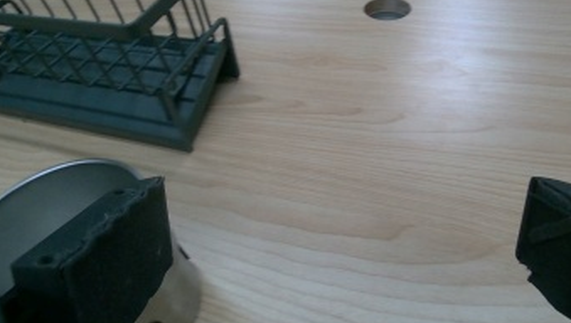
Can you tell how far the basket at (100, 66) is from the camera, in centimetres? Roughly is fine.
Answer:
28 cm.
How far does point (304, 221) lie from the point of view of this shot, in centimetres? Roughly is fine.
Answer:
23 cm.
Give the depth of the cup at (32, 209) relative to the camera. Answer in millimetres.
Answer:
173 mm.
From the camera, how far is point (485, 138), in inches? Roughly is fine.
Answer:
10 in.
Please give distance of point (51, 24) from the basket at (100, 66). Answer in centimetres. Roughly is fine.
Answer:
4 cm.
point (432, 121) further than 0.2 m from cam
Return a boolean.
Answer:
True
